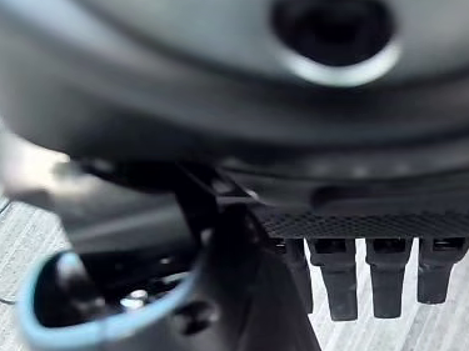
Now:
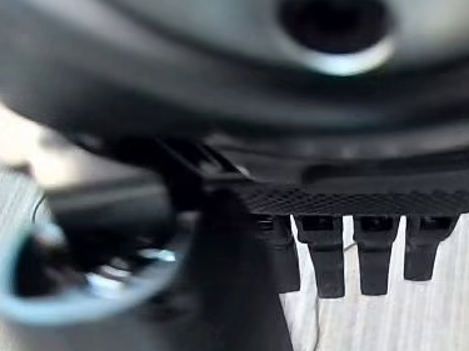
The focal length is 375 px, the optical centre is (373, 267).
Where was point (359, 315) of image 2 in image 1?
hidden
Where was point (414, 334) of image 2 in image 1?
hidden
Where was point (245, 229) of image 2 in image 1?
on the gripper
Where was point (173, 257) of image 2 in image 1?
moved
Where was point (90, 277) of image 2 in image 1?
moved
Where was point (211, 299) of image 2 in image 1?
on the gripper
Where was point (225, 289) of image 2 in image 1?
on the gripper
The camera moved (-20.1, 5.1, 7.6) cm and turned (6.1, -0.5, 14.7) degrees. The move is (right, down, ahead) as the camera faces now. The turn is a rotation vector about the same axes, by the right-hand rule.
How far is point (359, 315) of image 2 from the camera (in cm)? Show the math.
In image 1: hidden, so can't triangulate
Estimated depth ~ 67.8 cm
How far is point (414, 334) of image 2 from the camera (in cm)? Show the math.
In image 1: hidden, so can't triangulate
Estimated depth ~ 64.5 cm
